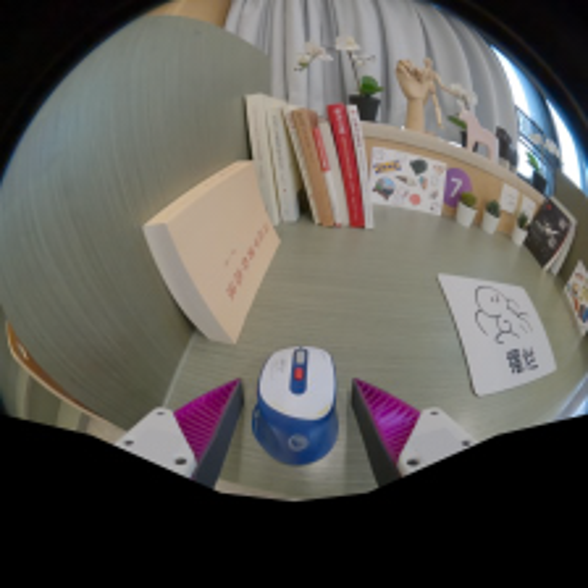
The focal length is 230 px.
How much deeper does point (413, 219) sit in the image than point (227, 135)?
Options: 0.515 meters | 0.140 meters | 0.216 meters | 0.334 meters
0.216 meters
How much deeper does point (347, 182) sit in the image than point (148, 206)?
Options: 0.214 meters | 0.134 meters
0.214 meters
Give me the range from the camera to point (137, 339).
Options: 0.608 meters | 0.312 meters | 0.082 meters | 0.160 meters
0.160 meters
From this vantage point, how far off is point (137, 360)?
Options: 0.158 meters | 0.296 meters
0.158 meters
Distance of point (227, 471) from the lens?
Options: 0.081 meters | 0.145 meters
0.145 meters
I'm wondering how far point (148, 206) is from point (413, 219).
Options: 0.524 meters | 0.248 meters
0.524 meters
